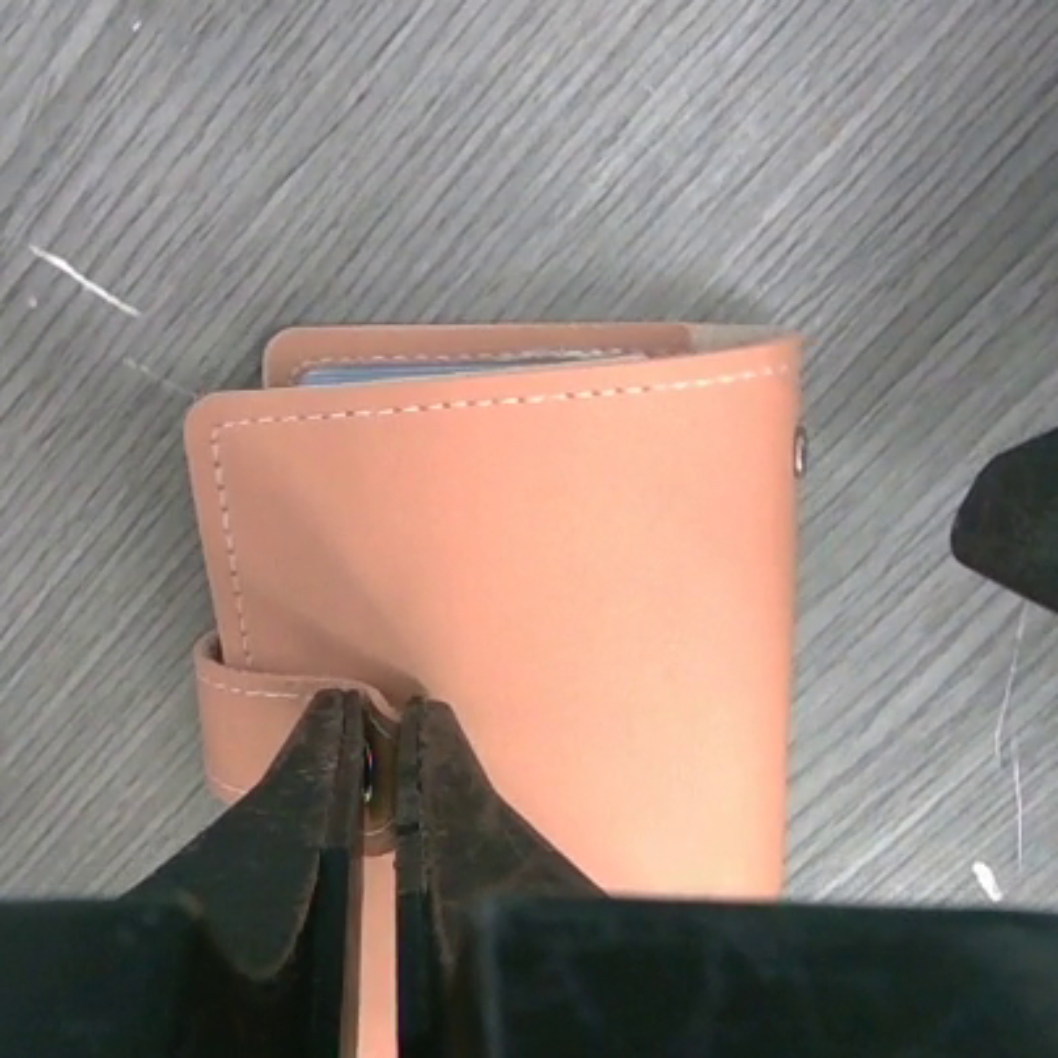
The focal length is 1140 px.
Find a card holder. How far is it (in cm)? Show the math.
Pixel: (496, 538)
Edge pixels: (216, 611), (792, 611)
Apparent size = 792 - 216 = 576 px
Real size ~ 7.7 cm
Distance = focal length * real size / apparent size = 1140 * 7.7 / 576 = 15.2 cm
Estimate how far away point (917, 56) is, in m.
0.149
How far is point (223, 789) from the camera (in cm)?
16.1
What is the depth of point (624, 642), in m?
0.145
